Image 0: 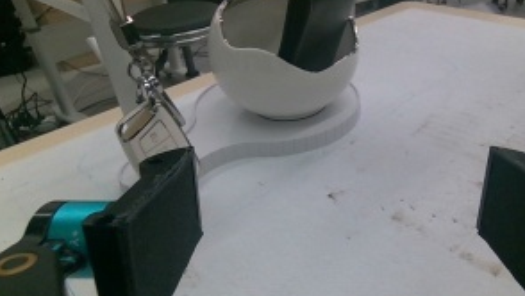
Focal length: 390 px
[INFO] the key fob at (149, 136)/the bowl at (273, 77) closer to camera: the key fob
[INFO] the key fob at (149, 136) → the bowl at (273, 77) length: 10.6 cm
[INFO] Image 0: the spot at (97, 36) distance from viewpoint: 25.9 cm
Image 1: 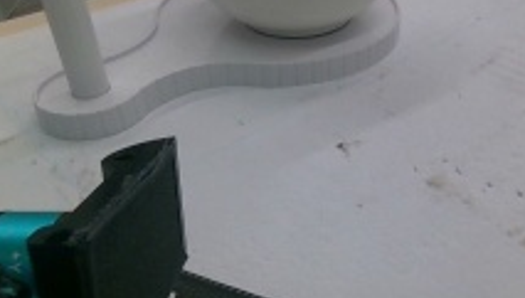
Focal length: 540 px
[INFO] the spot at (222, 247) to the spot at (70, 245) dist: 15.6 cm
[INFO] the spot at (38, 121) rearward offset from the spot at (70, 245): 23.5 cm
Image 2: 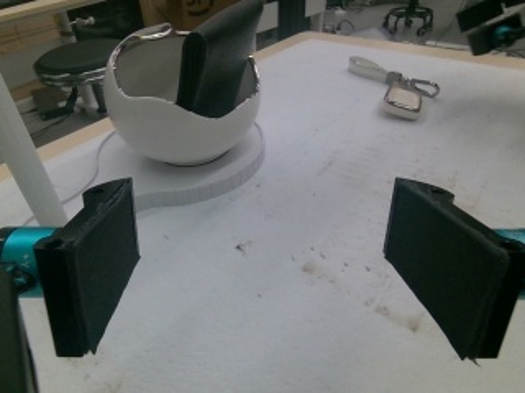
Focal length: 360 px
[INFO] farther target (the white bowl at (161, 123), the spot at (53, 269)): the white bowl at (161, 123)
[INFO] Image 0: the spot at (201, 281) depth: 23.8 cm
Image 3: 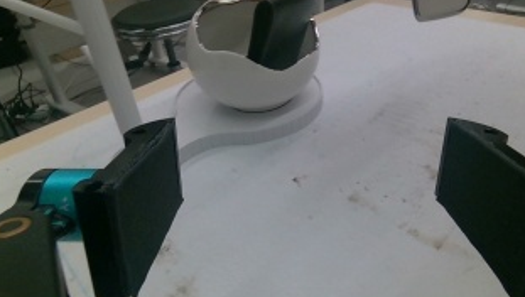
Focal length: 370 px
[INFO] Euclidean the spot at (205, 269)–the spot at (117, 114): 14.5 cm
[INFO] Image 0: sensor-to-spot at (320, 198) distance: 28.6 cm
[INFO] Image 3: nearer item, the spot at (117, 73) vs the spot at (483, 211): the spot at (483, 211)
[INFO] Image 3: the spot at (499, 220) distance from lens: 7.9 cm
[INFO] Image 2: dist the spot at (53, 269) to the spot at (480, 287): 8.3 cm
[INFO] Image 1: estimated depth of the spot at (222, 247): 22.4 cm
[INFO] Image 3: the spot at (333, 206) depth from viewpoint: 28.5 cm
